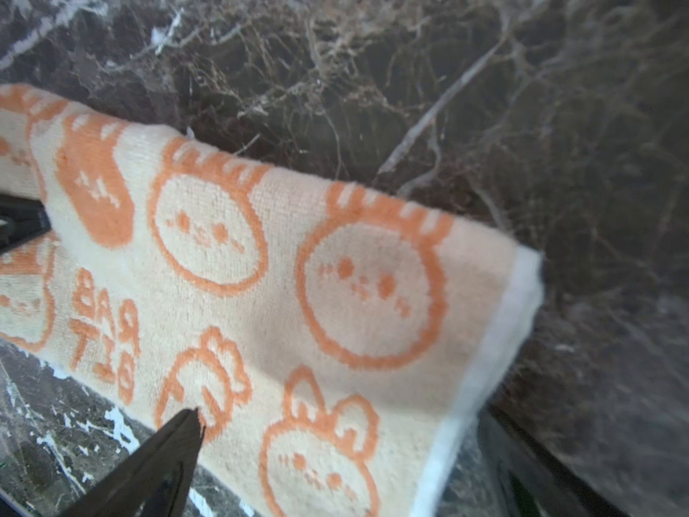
Input: what is the distance from camera to the spot at column 176, row 52 minus the distance to the spot at column 677, row 306
I need it in centimetres. Format: JSON
Output: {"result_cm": 3.8}
Input: what is the distance from camera to the spot at column 48, row 104 minus the distance to the spot at column 341, row 141
I need it in centimetres. Format: JSON
Output: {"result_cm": 2.5}
Input: If I'm looking through this camera, how far away is the spot at column 238, row 65? I need it in centimetres. Format: JSON
Output: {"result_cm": 10.7}
Input: Range to the spot at column 661, row 475? I need it in centimetres. Format: JSON
Output: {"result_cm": 8.7}
Input: What distance is the spot at column 261, row 453 from the camera at? I need it in centimetres. Format: JSON
Output: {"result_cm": 11.6}
Input: How much is the distance from the spot at column 48, row 104 to the spot at column 341, row 141? I need it in centimetres. Format: JSON
Output: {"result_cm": 13.5}
Input: What distance separates the spot at column 677, row 306 from the spot at column 261, row 453? I need it in centimetres. Format: JSON
Output: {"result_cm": 14.1}
Input: how far apart the spot at column 238, row 65 and the spot at column 176, row 52
I need it in centimetres. Format: JSON
Output: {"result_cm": 3.2}
